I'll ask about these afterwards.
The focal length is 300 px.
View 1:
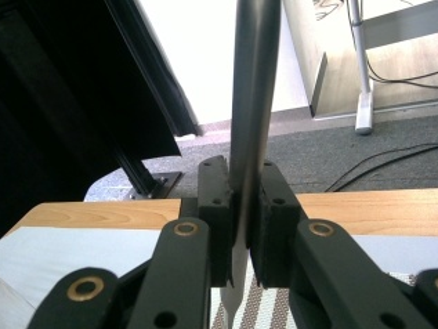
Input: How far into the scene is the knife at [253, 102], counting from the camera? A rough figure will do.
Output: Its depth is about 7 cm.
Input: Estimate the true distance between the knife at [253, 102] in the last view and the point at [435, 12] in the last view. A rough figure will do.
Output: Around 164 cm.
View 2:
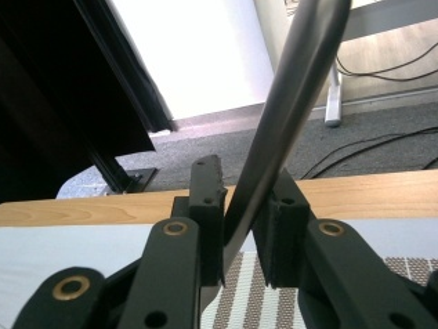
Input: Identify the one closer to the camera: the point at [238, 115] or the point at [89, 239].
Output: The nearer one is the point at [89, 239].
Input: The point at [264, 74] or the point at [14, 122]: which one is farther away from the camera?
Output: Probably the point at [264, 74].
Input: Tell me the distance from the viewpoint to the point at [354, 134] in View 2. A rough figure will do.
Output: Around 131 cm.
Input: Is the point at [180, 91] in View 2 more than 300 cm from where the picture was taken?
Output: no
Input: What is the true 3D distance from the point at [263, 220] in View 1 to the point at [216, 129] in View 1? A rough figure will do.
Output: My estimate is 190 cm.
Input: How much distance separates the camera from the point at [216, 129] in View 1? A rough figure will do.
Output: Approximately 196 cm.
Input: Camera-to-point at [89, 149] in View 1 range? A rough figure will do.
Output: Looks like 147 cm.
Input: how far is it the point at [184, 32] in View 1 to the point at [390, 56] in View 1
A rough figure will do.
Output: Approximately 126 cm.
